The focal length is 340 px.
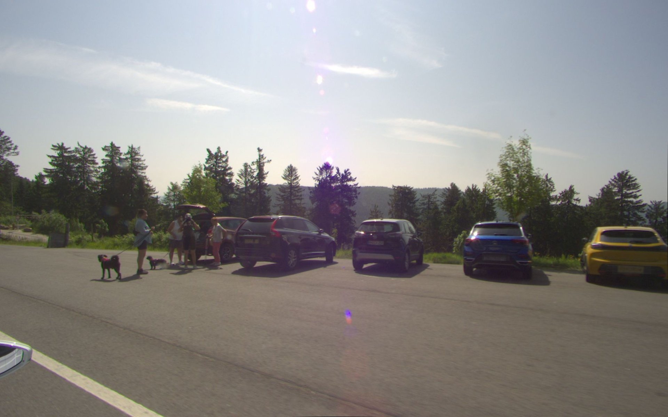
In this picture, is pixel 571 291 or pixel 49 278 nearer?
pixel 571 291

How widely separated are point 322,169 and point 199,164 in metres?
58.6

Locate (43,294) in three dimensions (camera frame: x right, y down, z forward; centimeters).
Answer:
(-570, 151, 670)

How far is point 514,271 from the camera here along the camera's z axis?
11.2 metres

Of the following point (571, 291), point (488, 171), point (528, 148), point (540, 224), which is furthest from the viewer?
point (540, 224)

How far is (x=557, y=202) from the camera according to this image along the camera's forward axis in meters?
74.9

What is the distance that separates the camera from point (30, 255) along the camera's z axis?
14195mm

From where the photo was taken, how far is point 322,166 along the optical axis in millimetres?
78816

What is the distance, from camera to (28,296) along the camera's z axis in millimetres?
6475

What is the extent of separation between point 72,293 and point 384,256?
24.5 feet

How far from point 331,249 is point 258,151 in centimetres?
6739

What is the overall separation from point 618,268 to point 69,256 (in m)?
18.7

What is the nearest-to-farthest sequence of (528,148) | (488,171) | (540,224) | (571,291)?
(571,291)
(528,148)
(488,171)
(540,224)

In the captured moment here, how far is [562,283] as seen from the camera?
8.72 meters

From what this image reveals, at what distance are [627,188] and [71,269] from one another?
88771 millimetres

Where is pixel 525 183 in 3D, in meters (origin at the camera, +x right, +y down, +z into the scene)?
(7.23, -1.15, 12.94)

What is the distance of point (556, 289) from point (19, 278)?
1304 centimetres

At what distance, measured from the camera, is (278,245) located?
9.97 metres

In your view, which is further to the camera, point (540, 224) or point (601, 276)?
point (540, 224)

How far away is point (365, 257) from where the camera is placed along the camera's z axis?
1026cm

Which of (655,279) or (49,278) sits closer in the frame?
(655,279)

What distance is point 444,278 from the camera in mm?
9220

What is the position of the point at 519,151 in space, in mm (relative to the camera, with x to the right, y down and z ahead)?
(7409, -2441, 13665)
